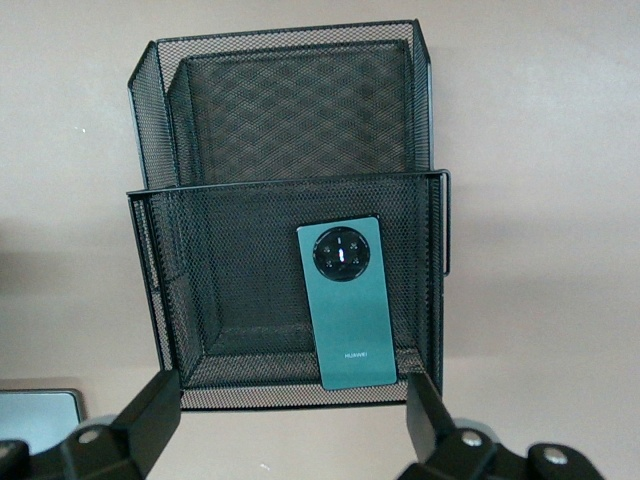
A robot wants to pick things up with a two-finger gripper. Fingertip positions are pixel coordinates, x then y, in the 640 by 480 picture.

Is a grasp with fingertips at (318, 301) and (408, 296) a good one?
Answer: No

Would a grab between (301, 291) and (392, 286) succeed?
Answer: Yes

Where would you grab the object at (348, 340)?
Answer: [[298, 285], [394, 280]]

